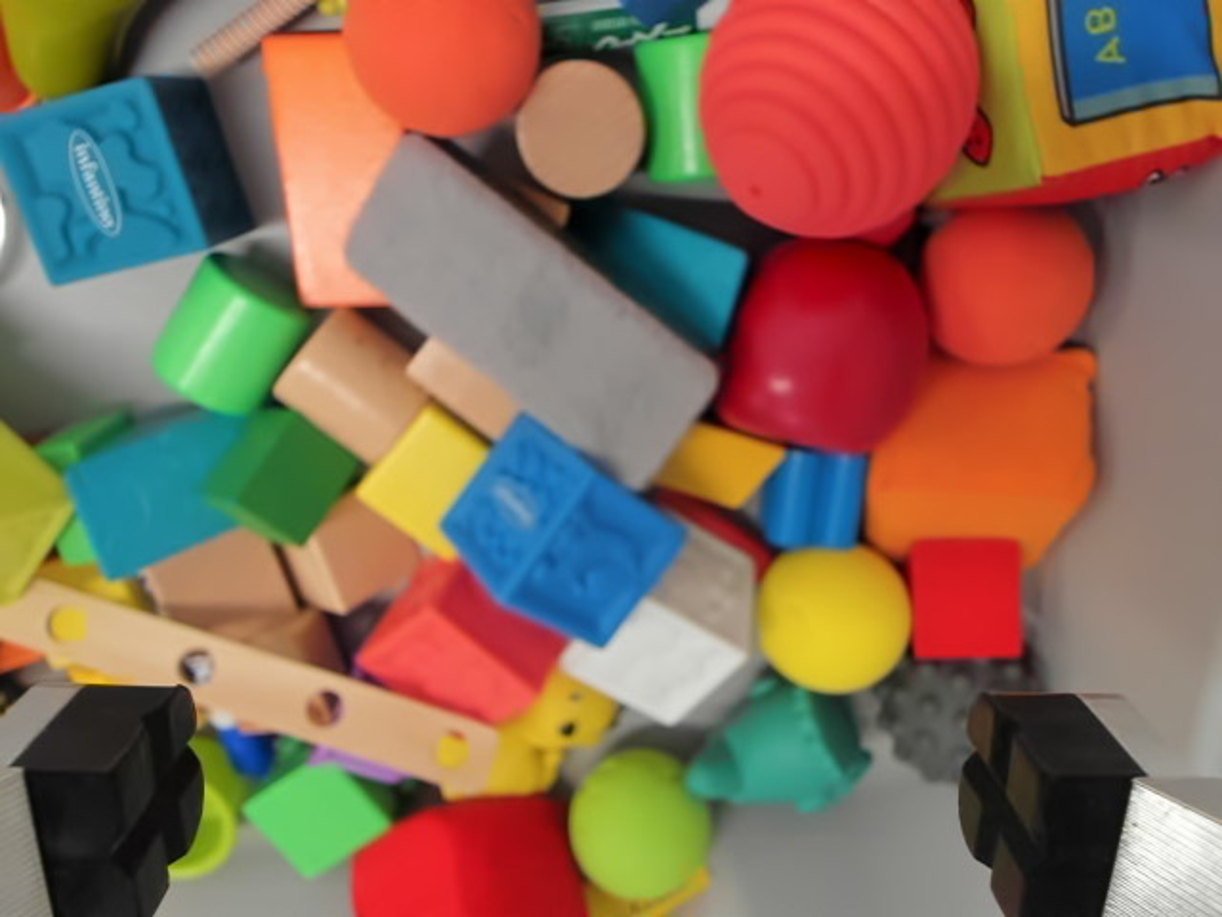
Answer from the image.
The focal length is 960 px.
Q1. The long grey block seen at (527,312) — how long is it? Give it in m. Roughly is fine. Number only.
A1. 0.13

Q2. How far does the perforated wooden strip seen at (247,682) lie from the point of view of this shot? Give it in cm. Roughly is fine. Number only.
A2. 37

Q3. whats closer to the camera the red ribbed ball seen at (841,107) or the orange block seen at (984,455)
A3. red ribbed ball

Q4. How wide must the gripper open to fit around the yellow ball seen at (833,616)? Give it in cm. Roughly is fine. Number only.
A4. 6

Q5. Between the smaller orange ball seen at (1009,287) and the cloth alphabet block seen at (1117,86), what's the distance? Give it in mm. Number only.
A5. 71

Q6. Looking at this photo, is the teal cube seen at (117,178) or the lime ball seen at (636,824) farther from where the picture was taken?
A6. lime ball

